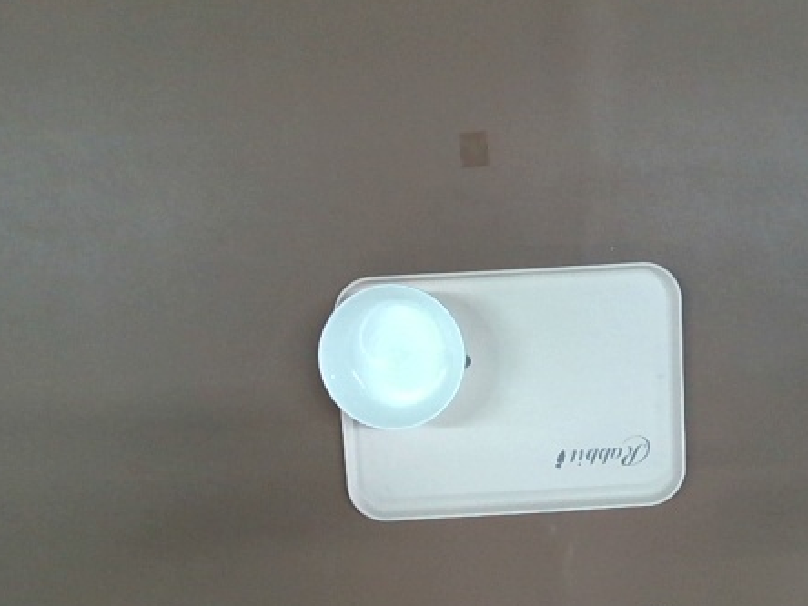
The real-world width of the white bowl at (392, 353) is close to 12.0 centimetres.
